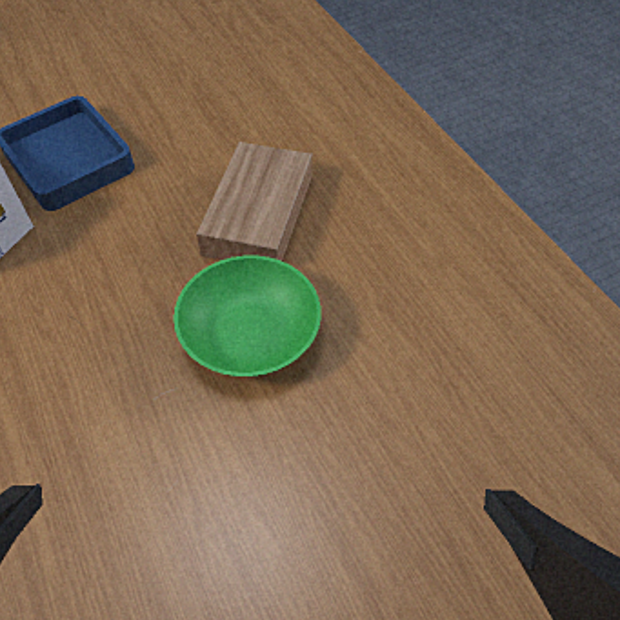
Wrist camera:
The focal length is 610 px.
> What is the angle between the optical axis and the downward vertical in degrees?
36
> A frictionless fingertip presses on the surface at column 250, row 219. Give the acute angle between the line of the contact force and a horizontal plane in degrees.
90
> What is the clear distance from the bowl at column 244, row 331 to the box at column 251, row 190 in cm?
0.9
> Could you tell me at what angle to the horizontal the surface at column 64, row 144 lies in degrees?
0
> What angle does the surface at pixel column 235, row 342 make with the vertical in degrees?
90
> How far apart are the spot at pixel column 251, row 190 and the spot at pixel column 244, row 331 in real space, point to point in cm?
12.9
